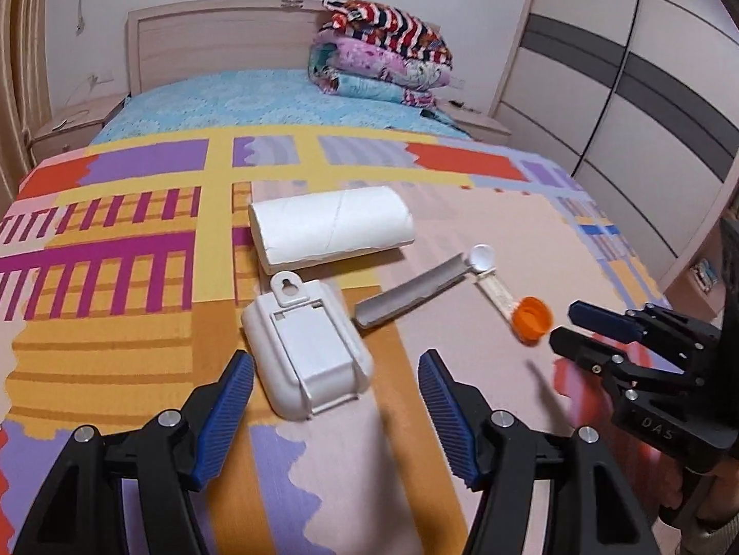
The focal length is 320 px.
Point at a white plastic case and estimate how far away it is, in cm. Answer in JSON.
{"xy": [308, 348], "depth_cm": 13.9}
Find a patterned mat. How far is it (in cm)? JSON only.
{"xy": [134, 337], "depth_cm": 14.4}
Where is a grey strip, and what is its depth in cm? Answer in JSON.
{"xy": [411, 296], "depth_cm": 18.2}
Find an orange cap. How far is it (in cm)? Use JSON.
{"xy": [531, 317], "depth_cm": 18.6}
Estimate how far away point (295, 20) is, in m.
1.27
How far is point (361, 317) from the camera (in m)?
0.17
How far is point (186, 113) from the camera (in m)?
0.99
